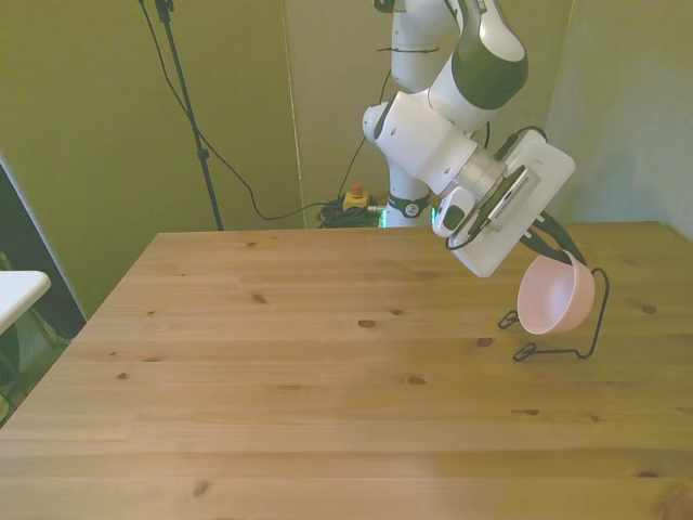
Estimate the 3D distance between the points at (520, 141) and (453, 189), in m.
0.117
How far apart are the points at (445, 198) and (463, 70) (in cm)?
15.8
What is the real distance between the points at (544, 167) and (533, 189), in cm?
3.1
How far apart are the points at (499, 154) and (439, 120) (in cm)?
9.8
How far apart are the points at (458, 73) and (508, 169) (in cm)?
14.0
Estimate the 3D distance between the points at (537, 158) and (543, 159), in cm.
0.7
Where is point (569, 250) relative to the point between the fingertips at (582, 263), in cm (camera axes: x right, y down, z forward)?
-2.4, -1.8, -1.2
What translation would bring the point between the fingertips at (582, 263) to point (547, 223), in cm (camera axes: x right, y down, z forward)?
-5.4, -5.4, -1.3
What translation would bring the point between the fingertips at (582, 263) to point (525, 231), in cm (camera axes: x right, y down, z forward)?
-8.2, -4.4, -1.0
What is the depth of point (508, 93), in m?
0.527
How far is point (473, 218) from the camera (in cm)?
56.9
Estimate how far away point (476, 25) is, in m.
0.528
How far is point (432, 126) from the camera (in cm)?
55.0
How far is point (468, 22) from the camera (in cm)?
54.0
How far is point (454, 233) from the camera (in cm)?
57.3
